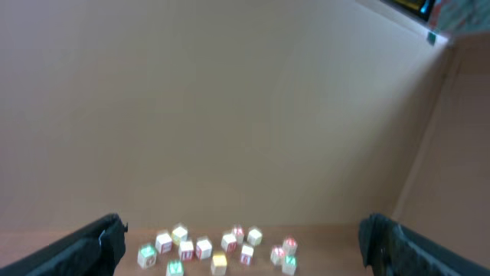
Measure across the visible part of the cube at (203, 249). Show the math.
Physical size ~ 5.1 cm
Edges: (203, 237), (203, 258)
Size in the image = 258 - 237 = 21 px
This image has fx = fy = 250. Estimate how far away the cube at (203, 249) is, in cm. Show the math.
Depth = focal length * physical size / size in the image = 250 * 5.1 / 21 = 60.7 cm
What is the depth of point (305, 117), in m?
0.75
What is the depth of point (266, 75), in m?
0.67
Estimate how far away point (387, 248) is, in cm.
8.1
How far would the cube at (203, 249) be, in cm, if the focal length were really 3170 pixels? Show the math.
Depth = focal length * physical size / size in the image = 3170 * 5.1 / 21 = 769.9 cm
